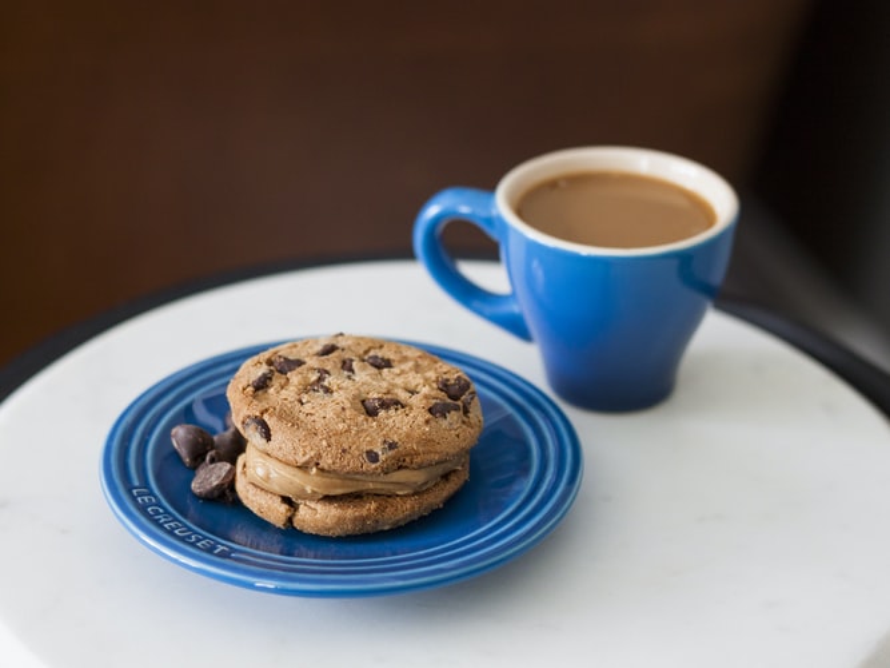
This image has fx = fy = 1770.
1. The cream filling: how long?
69 millimetres
2. Is the width of the blue mug above 200 millimetres? Write 1 for yes and 0 for no.
0
3. Can u tell how long the bottom cookie near (347, 508) is
71 millimetres
